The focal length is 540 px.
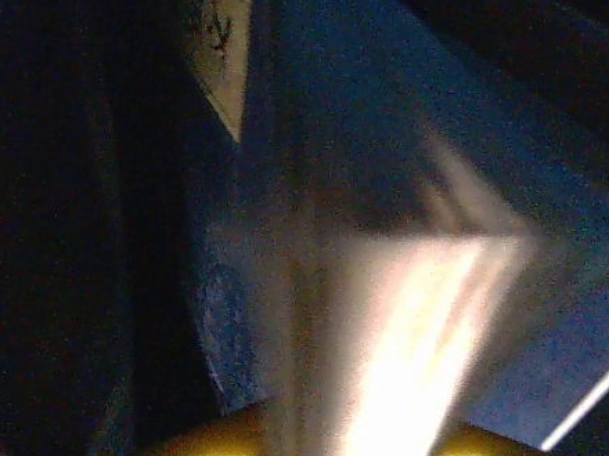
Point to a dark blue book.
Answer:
(338, 120)

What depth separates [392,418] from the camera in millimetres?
67

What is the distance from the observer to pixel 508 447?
6.9 cm

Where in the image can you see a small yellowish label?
[216,31]

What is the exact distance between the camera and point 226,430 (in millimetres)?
77

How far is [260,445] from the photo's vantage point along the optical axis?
2.85 inches

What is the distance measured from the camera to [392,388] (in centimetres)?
6.6

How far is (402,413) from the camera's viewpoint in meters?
0.067

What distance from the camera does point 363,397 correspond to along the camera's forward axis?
65 millimetres

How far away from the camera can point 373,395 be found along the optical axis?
2.58 inches
